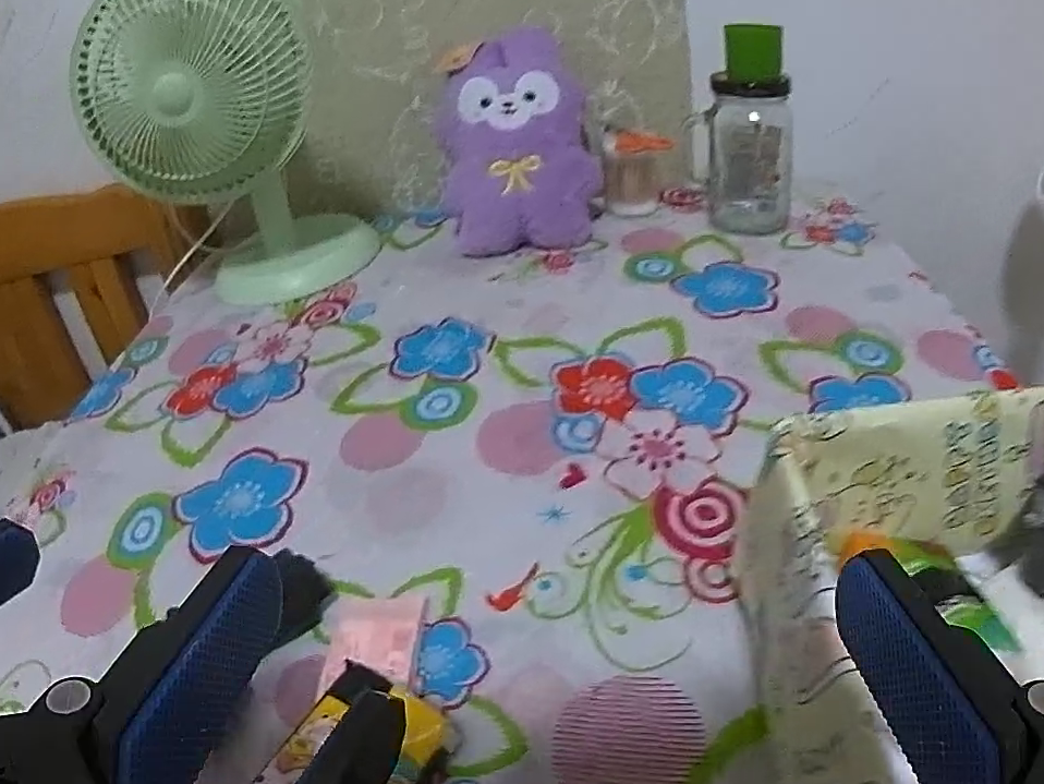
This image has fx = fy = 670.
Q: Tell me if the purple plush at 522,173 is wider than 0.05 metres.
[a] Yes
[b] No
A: a
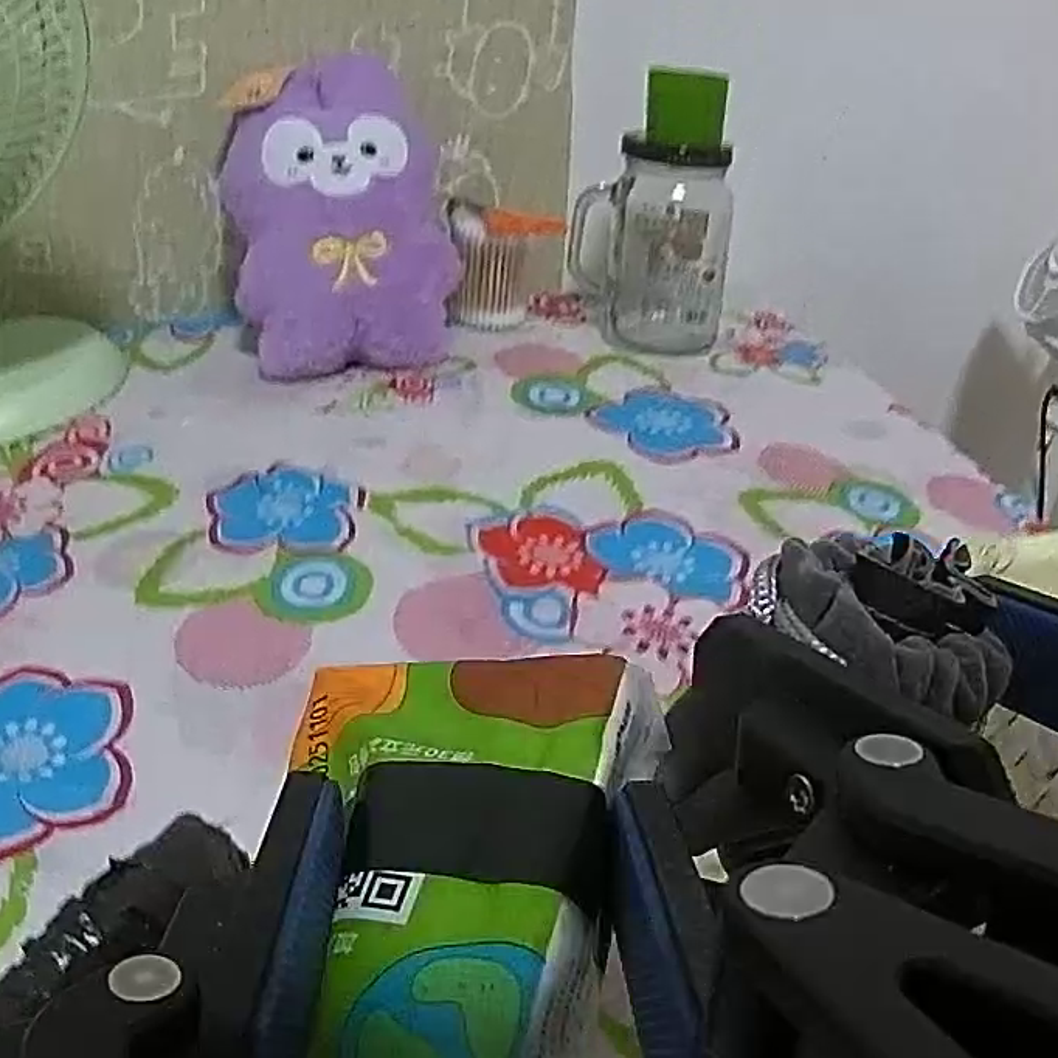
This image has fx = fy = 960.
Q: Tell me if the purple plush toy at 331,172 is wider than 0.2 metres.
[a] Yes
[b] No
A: b
